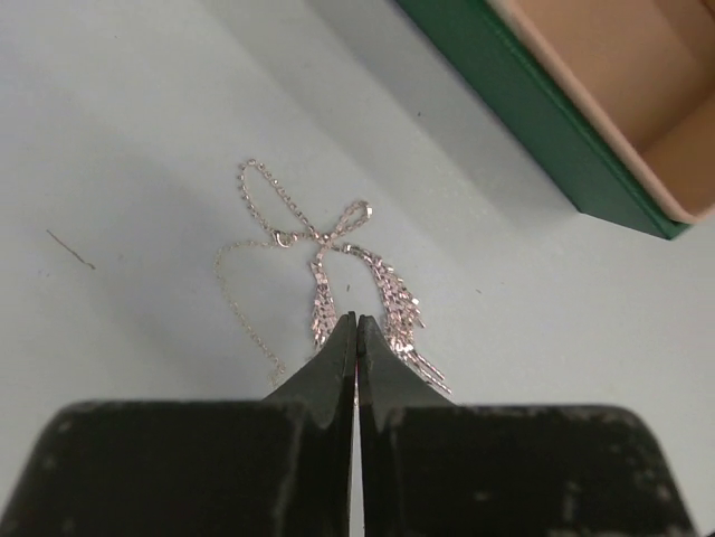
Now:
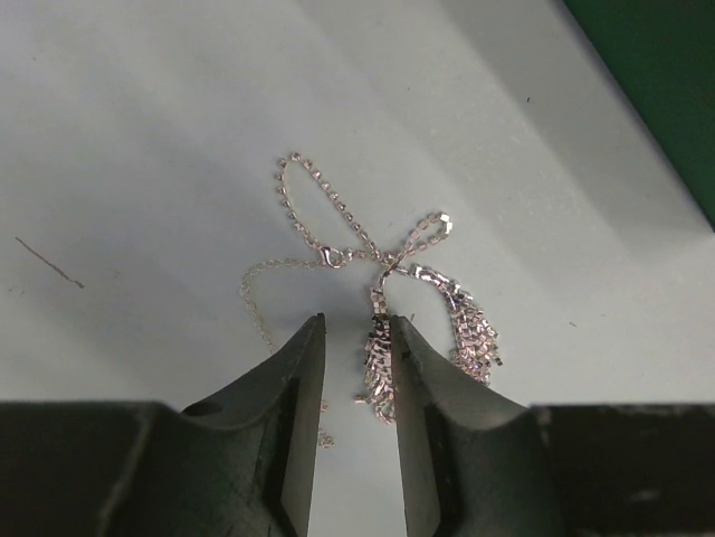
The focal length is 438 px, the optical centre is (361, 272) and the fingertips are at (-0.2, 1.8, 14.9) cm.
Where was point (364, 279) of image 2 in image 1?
[307, 255]
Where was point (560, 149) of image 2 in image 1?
[448, 150]
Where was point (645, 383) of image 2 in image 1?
[545, 342]
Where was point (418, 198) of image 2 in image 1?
[344, 191]
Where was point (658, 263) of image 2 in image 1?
[540, 237]
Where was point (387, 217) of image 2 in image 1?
[322, 206]
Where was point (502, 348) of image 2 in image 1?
[422, 313]
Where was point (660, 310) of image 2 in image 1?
[548, 277]
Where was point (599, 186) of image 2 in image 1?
[482, 177]
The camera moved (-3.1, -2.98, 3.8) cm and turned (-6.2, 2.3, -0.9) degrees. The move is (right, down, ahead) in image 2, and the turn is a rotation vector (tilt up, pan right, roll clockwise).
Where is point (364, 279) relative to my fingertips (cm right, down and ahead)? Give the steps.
Same point in image 1: (307, 255)
Lens distortion: small
With the camera's turn undone = (307, 255) rotated by (6.2, -2.3, 0.9) degrees = (289, 206)
Shift in x = 289 - 364 = -75 px
Pixels from centre = 289 - 361 = -72 px
Depth = (focal length × move right - pixels from centre × move ahead) / shift = (438 × (-3.1) - (-72) × 3.8) / (-75) = (-1357.8 - (-273.6)) / (-75) = -1084.2 / (-75) = 14.5 cm
Right of the camera = (x - centre x) × depth / focal length = (364 - 361) × 14.5 / 438 = 0.1 cm
Down from the camera = (y - centre y) × depth / focal length = (279 - 272) × 14.5 / 438 = 0.2 cm
Offset = (right, down, depth) - fingertips = (0.1, 0.2, 14.5) - (-0.2, 1.8, 14.9) = (0.3, -1.6, -0.4) cm
Would closing now pinch that exact spot? maybe
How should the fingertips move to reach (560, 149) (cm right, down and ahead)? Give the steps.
Same point in image 1: (448, 150)
Lens distortion: small
With the camera's turn undone = (448, 150) rotated by (6.2, -2.3, 0.9) degrees = (435, 100)
Shift in x = 435 - 560 = -125 px
Pixels from centre = 435 - 361 = 74 px
Depth = (focal length × move right - pixels from centre × move ahead) / shift = (438 × (-3.1) - 74 × 3.8) / (-125) = (-1357.8 - 281.2) / (-125) = -1639 / (-125) = 13.1 cm
Right of the camera = (x - centre x) × depth / focal length = (560 - 361) × 13.1 / 438 = 6.0 cm
Down from the camera = (y - centre y) × depth / focal length = (149 - 272) × 13.1 / 438 = -3.7 cm
Offset = (right, down, depth) - fingertips = (6.0, -3.7, 13.1) - (-0.2, 1.8, 14.9) = (6.2, -5.5, -1.8) cm
Would closing now pinch that exact spot? no
